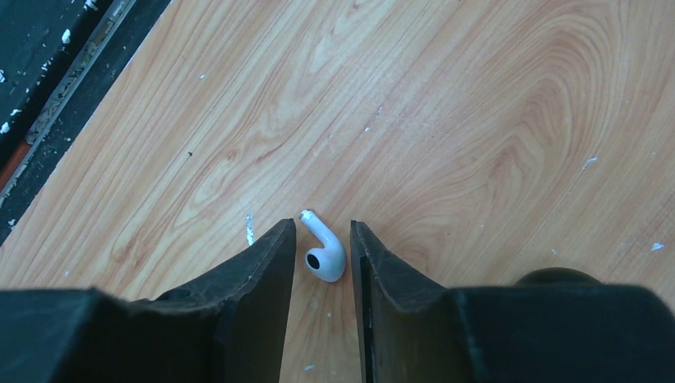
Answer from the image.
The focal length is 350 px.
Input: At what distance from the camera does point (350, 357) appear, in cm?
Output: The camera is 15.1 centimetres from point (350, 357).
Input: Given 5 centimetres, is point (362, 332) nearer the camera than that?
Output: no
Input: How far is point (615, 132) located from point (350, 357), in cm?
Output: Around 14.1 centimetres.
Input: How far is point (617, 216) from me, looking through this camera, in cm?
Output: Around 13.7 centimetres.
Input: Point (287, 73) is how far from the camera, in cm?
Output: Close to 16.1 centimetres.
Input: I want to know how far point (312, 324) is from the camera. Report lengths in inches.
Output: Somewhere near 6.1 inches.
